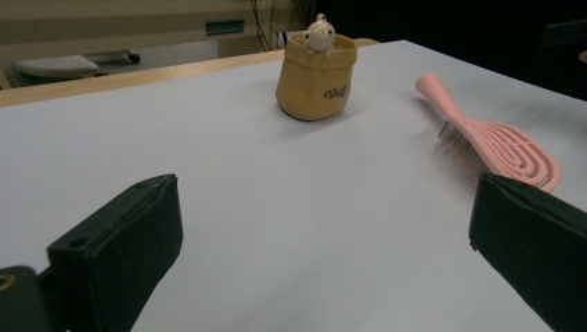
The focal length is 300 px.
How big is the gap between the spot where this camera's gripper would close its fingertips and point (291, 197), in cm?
12.5

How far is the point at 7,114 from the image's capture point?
0.938ft

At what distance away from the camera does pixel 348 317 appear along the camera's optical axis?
16.5cm

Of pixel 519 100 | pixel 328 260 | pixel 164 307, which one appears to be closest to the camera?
pixel 164 307

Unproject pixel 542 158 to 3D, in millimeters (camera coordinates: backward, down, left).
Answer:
(-263, -7, -219)

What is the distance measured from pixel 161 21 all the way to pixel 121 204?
148.9cm

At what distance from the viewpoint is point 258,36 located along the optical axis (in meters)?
1.64

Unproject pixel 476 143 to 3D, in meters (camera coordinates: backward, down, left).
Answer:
(-0.261, -0.020, -0.160)

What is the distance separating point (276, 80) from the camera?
421 mm

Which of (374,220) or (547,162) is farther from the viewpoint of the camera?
(547,162)

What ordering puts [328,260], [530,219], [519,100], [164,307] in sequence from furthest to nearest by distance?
1. [519,100]
2. [328,260]
3. [164,307]
4. [530,219]

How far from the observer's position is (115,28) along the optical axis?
1.21m

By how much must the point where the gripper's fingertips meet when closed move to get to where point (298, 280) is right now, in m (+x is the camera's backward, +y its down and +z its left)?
(-0.067, 0.061, 0.007)

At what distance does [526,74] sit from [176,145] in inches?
50.06

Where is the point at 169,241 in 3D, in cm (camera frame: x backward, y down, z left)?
(-8.0, 2.0, 3.3)

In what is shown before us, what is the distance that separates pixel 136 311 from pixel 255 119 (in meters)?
0.27

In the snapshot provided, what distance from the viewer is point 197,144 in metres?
0.28

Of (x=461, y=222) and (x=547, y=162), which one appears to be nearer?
(x=461, y=222)

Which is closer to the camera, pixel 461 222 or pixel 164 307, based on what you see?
pixel 164 307

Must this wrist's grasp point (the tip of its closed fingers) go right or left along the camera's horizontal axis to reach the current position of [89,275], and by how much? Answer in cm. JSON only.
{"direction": "left", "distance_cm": 4.6}

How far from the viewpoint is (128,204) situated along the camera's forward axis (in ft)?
0.23

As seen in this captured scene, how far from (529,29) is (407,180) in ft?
3.74

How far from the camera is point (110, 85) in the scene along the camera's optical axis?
0.40 m

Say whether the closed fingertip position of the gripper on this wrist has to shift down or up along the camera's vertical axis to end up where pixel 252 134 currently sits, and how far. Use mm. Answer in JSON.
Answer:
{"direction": "up", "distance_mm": 39}

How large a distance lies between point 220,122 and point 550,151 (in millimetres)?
371

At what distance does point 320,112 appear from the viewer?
1.077ft

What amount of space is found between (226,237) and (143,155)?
0.12 m
